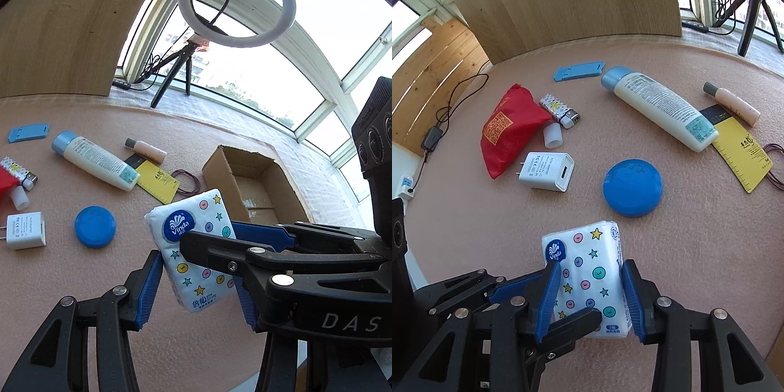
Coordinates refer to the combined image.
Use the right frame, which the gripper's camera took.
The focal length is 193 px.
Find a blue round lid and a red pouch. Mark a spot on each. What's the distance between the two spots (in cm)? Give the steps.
Blue round lid: at (633, 187), depth ≈ 15.0 cm
Red pouch: at (508, 129), depth ≈ 18.6 cm
Difference across the image ≈ 14.5 cm
Depth difference = 18.6 - 15.0 = 3.6 cm
Distance = √(difference across the image² + depth difference²) = √(14.5² + 3.6²) = 14.9 cm
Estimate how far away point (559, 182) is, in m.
0.173
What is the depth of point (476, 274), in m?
0.140
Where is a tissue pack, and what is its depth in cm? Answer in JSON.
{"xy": [589, 276], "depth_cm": 11.2}
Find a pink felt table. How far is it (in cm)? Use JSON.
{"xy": [699, 248], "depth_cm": 13.3}
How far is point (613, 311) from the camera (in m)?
0.106
